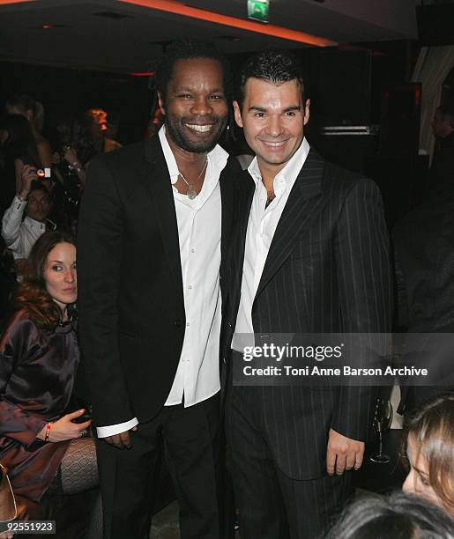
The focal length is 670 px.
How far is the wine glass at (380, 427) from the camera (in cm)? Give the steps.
Edge pixels: (382, 399), (379, 464)
True span ≈ 24.0 cm
Span in the image = √((382 − 379)² + (464 − 399)²) = 65 px
Distance = focal length × true span ÷ span in the image = 670 × 24.0 ÷ 65 = 247.4 cm
